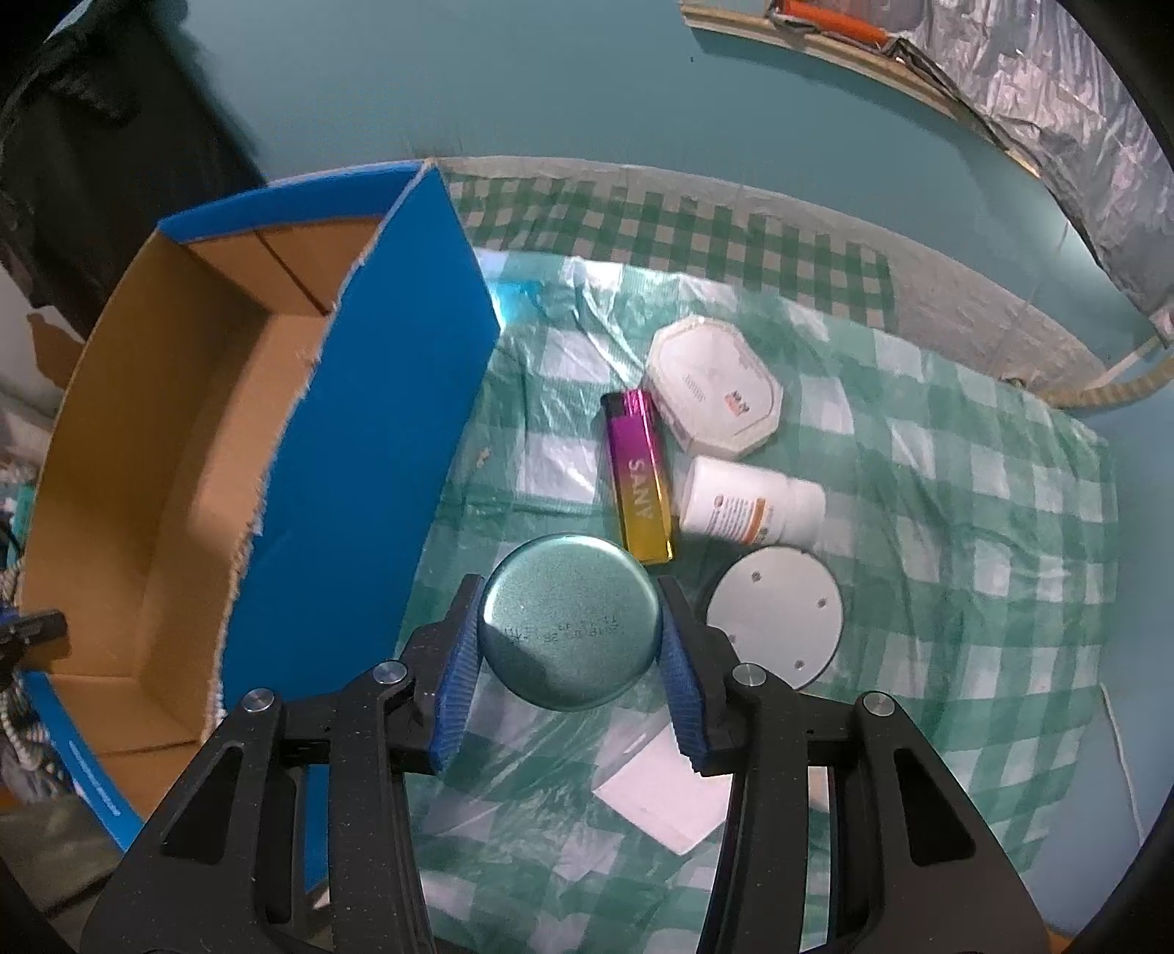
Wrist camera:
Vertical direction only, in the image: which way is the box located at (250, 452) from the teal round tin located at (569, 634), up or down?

up

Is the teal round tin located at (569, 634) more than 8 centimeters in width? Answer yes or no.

No.

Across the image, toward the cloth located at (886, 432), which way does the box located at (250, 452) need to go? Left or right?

right

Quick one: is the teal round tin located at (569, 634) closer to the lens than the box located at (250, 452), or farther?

closer

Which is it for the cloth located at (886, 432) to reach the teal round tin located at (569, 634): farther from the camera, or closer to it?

closer

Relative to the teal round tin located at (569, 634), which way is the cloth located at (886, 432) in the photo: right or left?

right

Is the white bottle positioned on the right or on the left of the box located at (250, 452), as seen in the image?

right

